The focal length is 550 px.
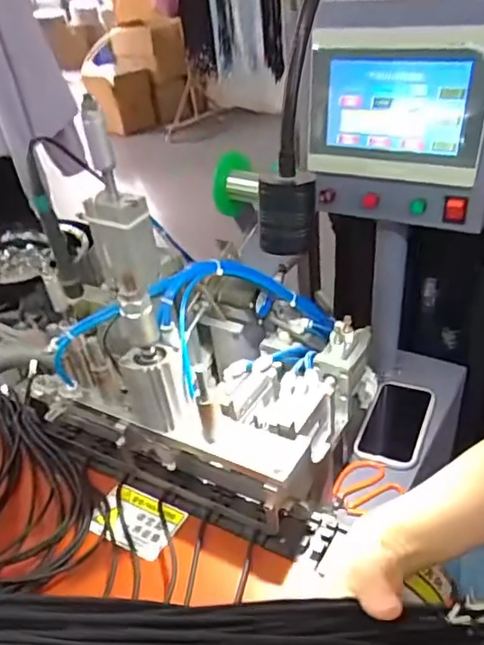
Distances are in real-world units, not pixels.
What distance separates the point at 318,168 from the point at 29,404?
0.424 m

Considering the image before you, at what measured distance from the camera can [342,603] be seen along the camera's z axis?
12.58 inches

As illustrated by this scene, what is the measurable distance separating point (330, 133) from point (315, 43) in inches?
3.63

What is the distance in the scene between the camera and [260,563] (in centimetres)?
44.3

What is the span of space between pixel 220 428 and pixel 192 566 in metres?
0.119

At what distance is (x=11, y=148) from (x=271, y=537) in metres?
1.932

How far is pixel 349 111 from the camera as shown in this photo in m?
0.640

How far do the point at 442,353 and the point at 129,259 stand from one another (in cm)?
52.9

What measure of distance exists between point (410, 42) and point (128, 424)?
0.462 metres

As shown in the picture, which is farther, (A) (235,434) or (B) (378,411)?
(B) (378,411)

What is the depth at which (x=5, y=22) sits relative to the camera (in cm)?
182.2

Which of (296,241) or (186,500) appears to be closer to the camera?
(296,241)

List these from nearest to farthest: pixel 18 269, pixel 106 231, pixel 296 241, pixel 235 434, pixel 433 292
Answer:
pixel 296 241, pixel 235 434, pixel 106 231, pixel 433 292, pixel 18 269

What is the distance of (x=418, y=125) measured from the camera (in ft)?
1.980

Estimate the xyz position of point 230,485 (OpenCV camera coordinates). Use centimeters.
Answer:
(-1.1, 15.3, 50.4)

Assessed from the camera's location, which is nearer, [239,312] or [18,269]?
[239,312]

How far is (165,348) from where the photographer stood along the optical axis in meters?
0.462

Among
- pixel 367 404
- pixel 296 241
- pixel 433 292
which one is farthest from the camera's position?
pixel 433 292

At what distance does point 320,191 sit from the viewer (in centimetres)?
69.3

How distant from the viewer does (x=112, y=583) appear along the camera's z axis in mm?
449

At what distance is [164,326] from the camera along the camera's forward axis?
1.543ft

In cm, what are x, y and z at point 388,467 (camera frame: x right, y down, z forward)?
(18.6, 18.5, 67.2)

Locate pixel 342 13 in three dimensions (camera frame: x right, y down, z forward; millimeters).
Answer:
(104, -311, 598)
